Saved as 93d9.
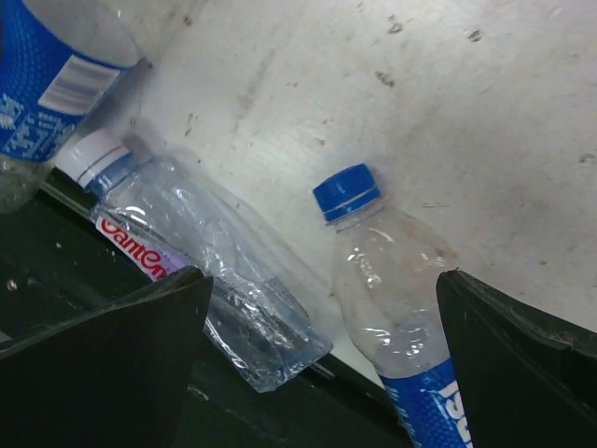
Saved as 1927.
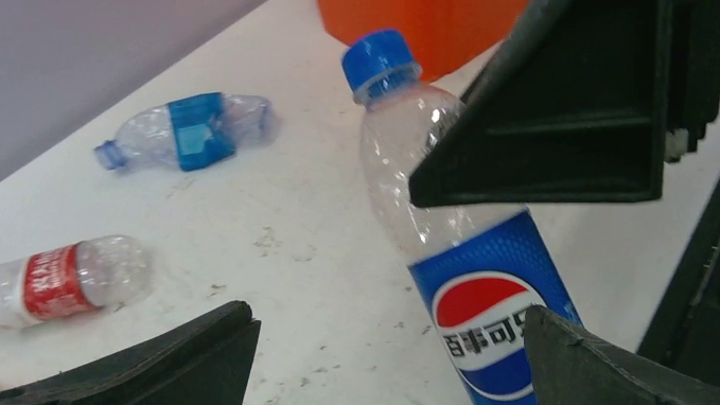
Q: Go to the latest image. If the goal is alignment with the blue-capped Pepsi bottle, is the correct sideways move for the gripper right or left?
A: right
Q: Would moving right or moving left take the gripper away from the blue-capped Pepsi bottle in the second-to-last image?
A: right
